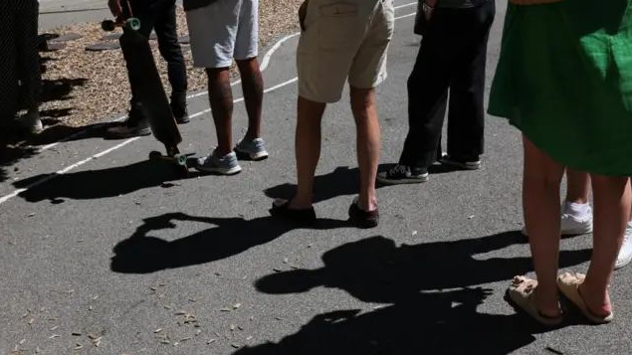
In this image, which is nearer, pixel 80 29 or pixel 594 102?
pixel 594 102

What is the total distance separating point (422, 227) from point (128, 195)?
6.28 feet

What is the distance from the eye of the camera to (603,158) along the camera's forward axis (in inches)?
111

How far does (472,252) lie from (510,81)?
1176 millimetres

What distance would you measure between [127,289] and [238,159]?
6.03 feet

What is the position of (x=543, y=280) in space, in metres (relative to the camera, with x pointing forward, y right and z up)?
(3.15, 0.94, -0.43)

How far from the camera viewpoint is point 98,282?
12.5 feet

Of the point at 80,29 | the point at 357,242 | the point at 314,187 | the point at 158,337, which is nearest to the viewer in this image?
the point at 158,337

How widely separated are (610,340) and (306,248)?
1584mm

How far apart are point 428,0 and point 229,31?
4.46 feet

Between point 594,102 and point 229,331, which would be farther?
point 229,331

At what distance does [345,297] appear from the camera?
11.6 feet

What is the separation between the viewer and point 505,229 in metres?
4.12

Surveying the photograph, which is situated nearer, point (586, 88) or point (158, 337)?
point (586, 88)

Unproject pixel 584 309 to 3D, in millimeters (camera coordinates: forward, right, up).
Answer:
(3222, 1129, -556)

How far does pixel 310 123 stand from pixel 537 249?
4.75ft

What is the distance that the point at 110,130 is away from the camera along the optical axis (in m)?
6.05

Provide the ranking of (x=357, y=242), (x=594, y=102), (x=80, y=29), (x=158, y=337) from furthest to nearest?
1. (x=80, y=29)
2. (x=357, y=242)
3. (x=158, y=337)
4. (x=594, y=102)

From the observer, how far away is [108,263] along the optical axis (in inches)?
158

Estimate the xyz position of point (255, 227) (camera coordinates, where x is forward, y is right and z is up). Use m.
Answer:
(4.32, -0.34, -0.28)

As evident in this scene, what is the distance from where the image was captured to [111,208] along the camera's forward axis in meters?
4.71

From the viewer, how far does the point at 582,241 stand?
3.89 m

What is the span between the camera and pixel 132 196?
16.0 feet
